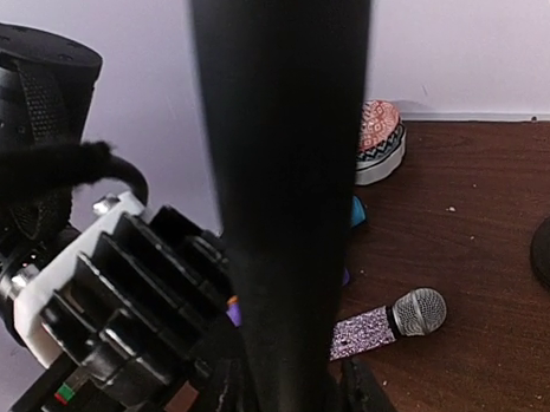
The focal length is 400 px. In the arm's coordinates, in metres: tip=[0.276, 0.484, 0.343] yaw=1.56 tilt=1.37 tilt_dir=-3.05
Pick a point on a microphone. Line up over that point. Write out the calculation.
Microphone: pixel (416, 313)
Where the gripper would land: below the picture
Gap right in the picture ≈ 0.000 m
Gap up in the picture ≈ 0.162 m
Picture right, in the arm's axes = (cos(yaw), sin(yaw)) = (cos(1.56), sin(1.56)) = (0.011, 1.000)
Picture up, in the arm's axes = (-sin(yaw), cos(yaw)) = (-1.000, 0.011)
Move = gap right × picture right + gap up × picture up = 0.000 × (0.011, 1.000) + 0.162 × (-1.000, 0.011) = (-0.162, 0.002) m
Goal = tip + move = (0.276, 0.484) + (-0.162, 0.002) = (0.114, 0.486) m
Length of the move = √((-0.162)² + 0.002²) = 0.162 m
Lined up before moving (within 0.02 m)? 0.162 ≥ 0.02, so no
